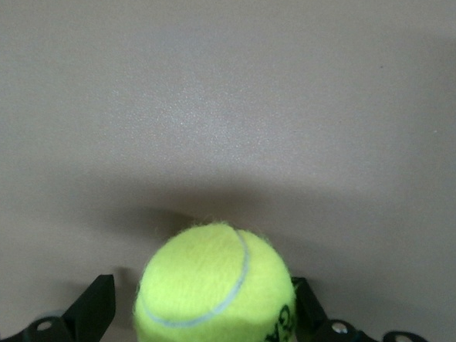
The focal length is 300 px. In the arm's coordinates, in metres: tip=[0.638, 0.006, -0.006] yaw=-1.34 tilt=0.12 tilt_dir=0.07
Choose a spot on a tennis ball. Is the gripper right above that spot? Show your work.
Tennis ball: pixel (215, 299)
Where the gripper would land: (205, 284)
Gap right in the image ≈ 0.006 m
Gap up in the image ≈ 0.012 m (measured parallel to the ground, though from here the point appears below the landing spot)
Image right, in the arm's axes = (cos(yaw), sin(yaw)) = (cos(-1.34), sin(-1.34)) = (0.229, -0.973)
Image up, in the arm's axes = (-sin(yaw), cos(yaw)) = (0.973, 0.229)
Move = gap right × image right + gap up × image up = 0.006 × (0.229, -0.973) + 0.012 × (0.973, 0.229) = (0.013, -0.003) m
New position = tip + move = (0.638, 0.006) + (0.013, -0.003) = (0.651, 0.003) m
Distance to move = √(0.013² + (-0.003)²) = 0.013 m
Lined up (within 0.02 m)? 0.013 < 0.02, so yes
